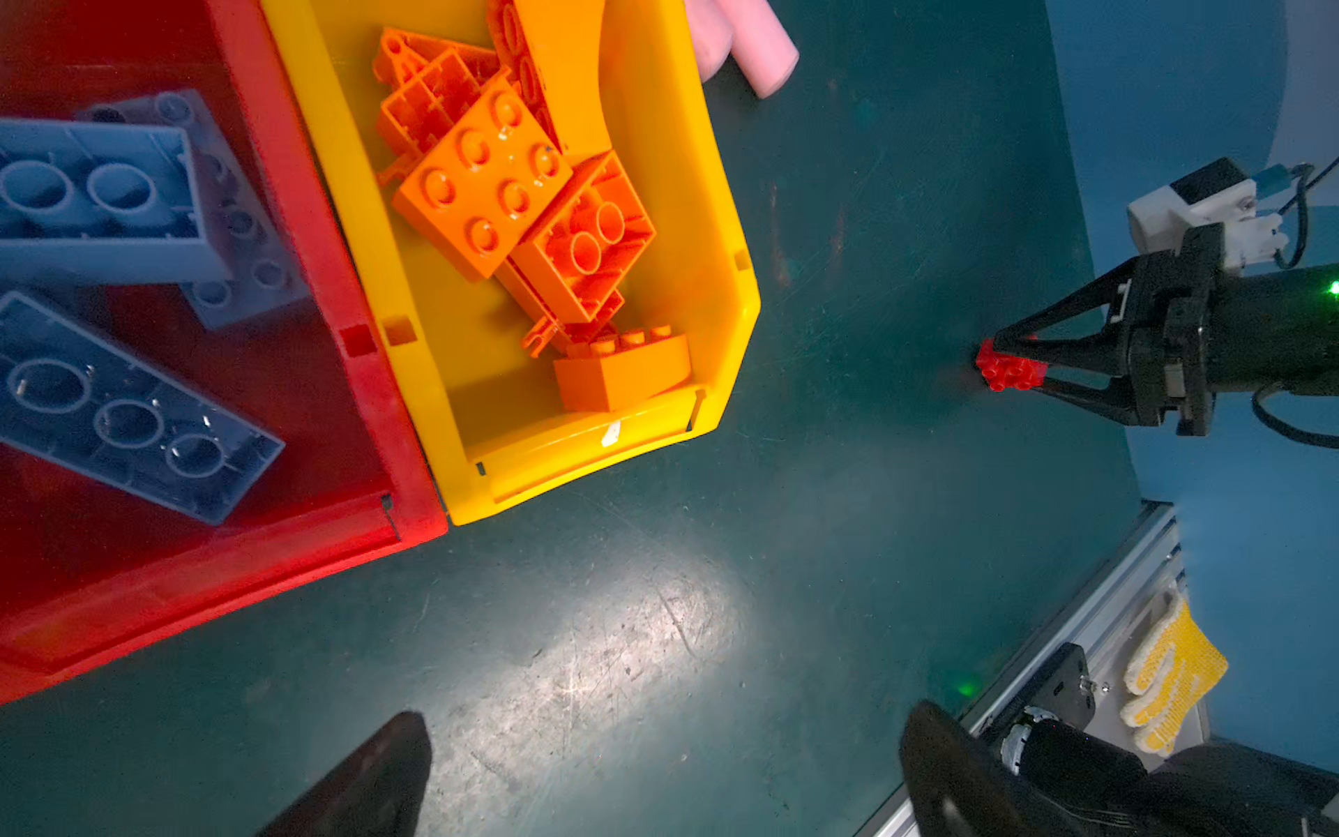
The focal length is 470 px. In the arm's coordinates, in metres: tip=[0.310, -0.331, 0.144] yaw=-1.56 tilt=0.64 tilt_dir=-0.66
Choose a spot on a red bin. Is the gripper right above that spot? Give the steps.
Red bin: at (312, 219)
Where the gripper would land: (534, 577)
Gap right in the image ≈ -0.067 m
Gap up in the image ≈ 0.103 m
Image right, in the arm's axes = (cos(yaw), sin(yaw)) = (cos(-1.56), sin(-1.56)) = (0.011, -1.000)
Image up, in the arm's axes = (-sin(yaw), cos(yaw)) = (1.000, 0.011)
Move = gap right × image right + gap up × image up = -0.067 × (0.011, -1.000) + 0.103 × (1.000, 0.011) = (0.102, 0.068) m
Goal = tip + move = (0.310, -0.331) + (0.102, 0.068) = (0.412, -0.263) m
Length of the move = √(0.102² + 0.068²) = 0.123 m
Lined up (within 0.02 m)? 0.123 ≥ 0.02, so no
